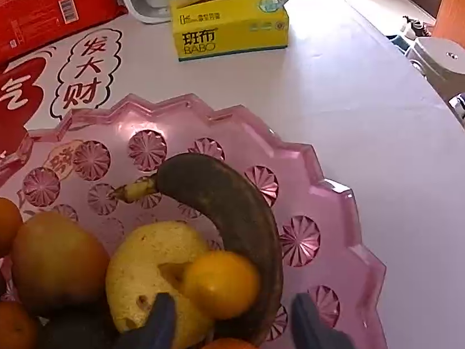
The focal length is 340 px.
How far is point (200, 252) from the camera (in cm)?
17.8
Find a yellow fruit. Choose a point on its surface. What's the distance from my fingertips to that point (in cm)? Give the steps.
Where the fingertips would meet: pixel (235, 306), depth ≈ 12.9 cm
Yellow fruit: pixel (220, 281), depth ≈ 15.3 cm
Forward = object depth − fingertip depth = 15.3 − 12.9 = 2.4 cm
Right of the fingertips ≈ -0.7 cm
Down from the fingertips ≈ -0.6 cm
Straight-line distance = √(forward² + right² + down²) = √(2.4² + (-0.7)² + (-0.6)²) = 2.6 cm
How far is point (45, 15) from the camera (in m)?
0.388
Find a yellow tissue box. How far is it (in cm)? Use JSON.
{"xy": [248, 20], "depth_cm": 33.3}
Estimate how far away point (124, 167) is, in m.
0.235
